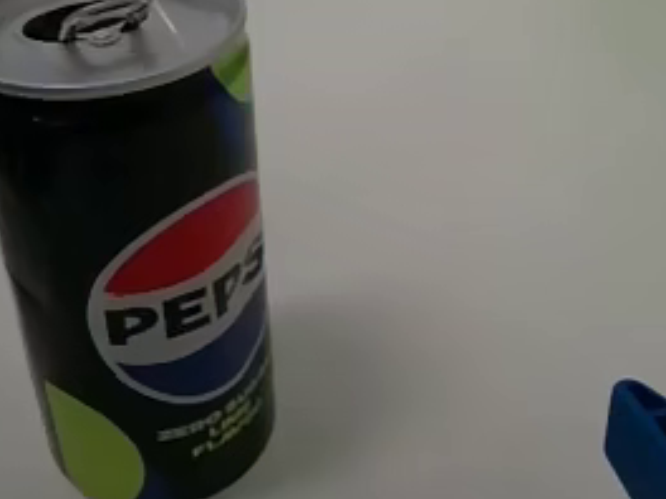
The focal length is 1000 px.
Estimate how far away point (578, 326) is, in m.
0.247
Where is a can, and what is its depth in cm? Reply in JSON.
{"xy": [117, 152], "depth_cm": 15.9}
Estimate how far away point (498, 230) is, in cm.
28.3
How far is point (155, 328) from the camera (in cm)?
17.9
